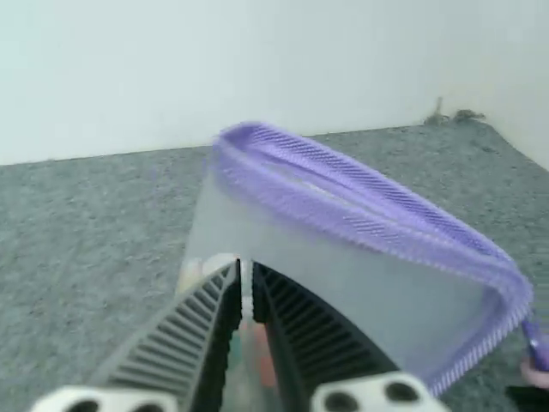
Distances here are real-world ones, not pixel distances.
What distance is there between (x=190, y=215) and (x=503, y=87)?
1.968 feet

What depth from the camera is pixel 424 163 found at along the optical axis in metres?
0.58

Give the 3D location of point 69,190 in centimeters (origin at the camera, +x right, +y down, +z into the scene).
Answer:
(-21.7, -1.7, 41.6)

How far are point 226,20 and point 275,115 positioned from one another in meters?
0.15

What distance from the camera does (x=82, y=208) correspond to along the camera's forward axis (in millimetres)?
400

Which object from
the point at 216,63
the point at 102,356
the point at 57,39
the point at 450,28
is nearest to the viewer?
the point at 102,356

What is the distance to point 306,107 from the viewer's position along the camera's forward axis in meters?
0.56

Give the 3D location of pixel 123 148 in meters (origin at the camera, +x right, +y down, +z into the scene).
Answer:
(-0.183, -0.072, 0.477)

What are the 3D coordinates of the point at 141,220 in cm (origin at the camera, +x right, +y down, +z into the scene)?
(-13.6, 1.4, 40.1)

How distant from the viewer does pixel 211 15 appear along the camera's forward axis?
42.3cm

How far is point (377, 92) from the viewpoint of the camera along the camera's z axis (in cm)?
60.5

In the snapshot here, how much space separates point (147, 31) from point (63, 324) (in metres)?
0.29

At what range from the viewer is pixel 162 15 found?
401 mm

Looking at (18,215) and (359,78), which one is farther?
(359,78)

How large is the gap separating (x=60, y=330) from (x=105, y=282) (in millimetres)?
52

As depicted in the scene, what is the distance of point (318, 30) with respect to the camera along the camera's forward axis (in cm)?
49.2

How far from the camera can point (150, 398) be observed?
7.1 cm

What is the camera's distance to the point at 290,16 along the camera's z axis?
0.46 m

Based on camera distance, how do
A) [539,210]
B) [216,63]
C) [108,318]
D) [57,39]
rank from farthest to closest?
[539,210]
[216,63]
[57,39]
[108,318]

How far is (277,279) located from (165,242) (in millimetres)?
279

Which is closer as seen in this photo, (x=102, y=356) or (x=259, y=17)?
(x=102, y=356)

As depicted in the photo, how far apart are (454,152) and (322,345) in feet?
2.01

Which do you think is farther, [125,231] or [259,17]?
[259,17]
